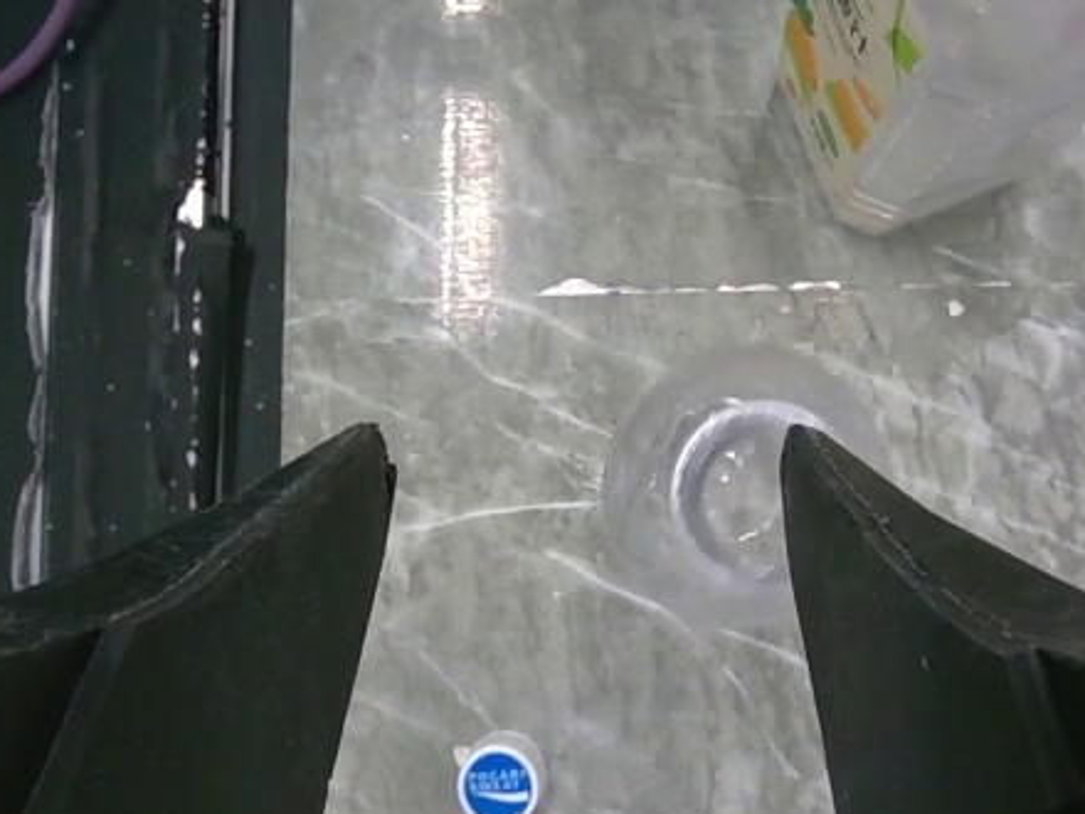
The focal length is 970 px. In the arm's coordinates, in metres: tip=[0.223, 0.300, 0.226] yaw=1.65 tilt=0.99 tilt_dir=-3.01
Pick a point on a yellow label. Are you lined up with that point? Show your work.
Yellow label: pixel (851, 33)
Where the gripper would land if it went straight down: (651, 444)
Error right in the picture: about 0.057 m
Error up in the picture: about 0.104 m
Picture right, in the arm's axes = (cos(yaw), sin(yaw)) = (cos(1.65), sin(1.65)) = (-0.079, 0.997)
Picture up, in the arm's axes = (-sin(yaw), cos(yaw)) = (-0.997, -0.079)
Move = error right * picture right + error up * picture up = 0.057 * (-0.079, 0.997) + 0.104 * (-0.997, -0.079) = (-0.108, 0.049) m
Goal = tip + move = (0.223, 0.300) + (-0.108, 0.049) = (0.115, 0.349) m
Distance to move = sqrt((-0.108)^2 + 0.049^2) = 0.119 m
Lined up (within 0.02 m)? 0.119 >= 0.02, so no
